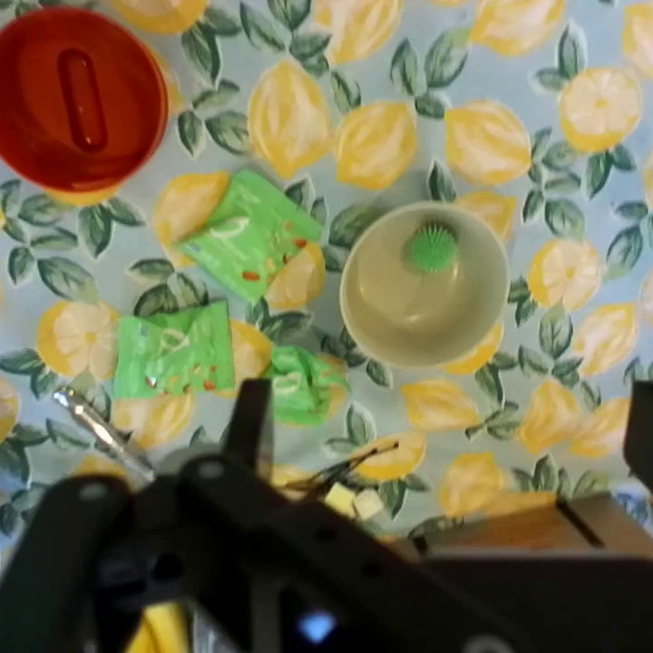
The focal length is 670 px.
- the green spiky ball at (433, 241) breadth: 4.1 centimeters
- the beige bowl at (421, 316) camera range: 61.1 centimeters
